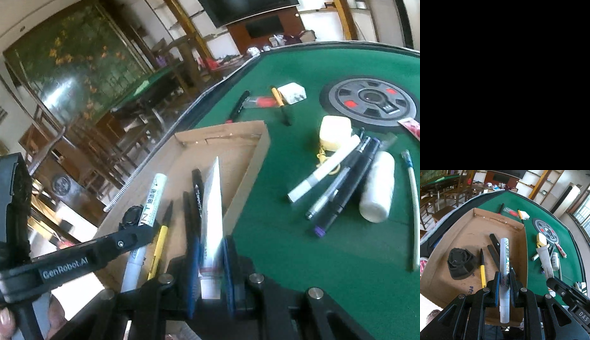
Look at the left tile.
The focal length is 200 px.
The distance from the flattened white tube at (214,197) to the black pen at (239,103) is 351 mm.
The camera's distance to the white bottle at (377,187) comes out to 136 mm.
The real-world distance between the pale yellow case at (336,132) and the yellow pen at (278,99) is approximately 162 mm.
